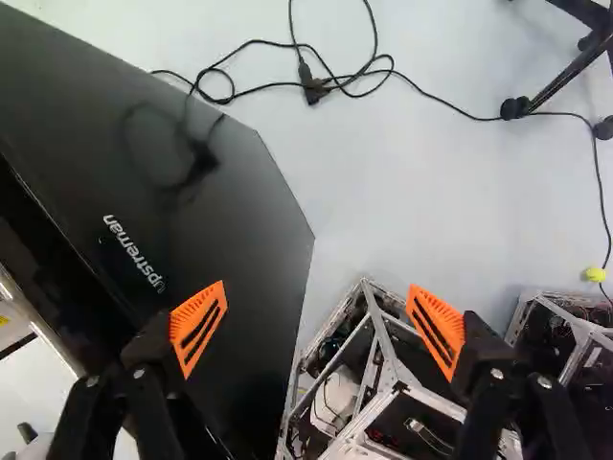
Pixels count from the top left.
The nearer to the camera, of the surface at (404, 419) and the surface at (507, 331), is the surface at (404, 419).
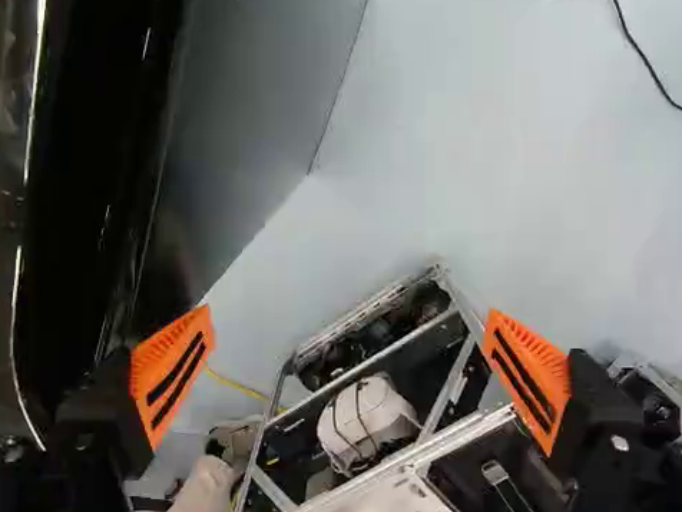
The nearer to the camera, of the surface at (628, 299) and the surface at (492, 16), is the surface at (492, 16).
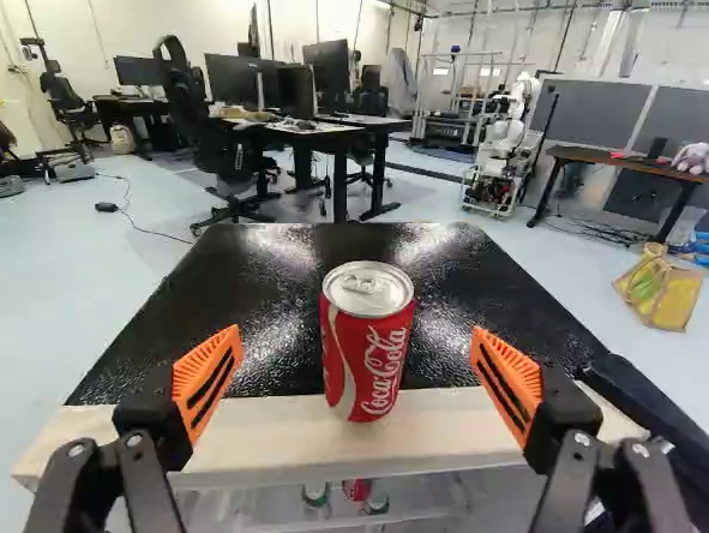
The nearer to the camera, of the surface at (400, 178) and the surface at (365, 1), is the surface at (400, 178).
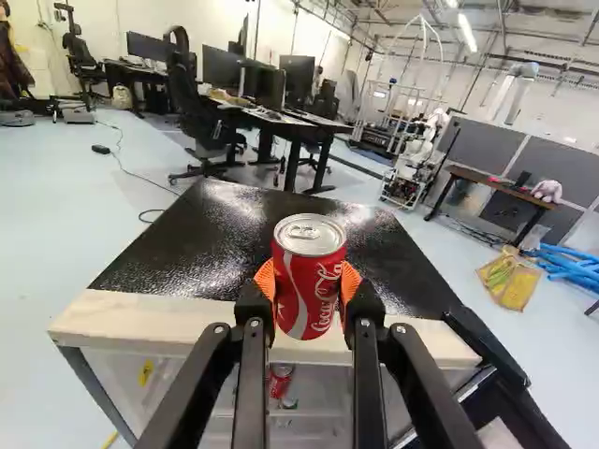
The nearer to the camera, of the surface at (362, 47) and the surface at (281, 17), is the surface at (281, 17).
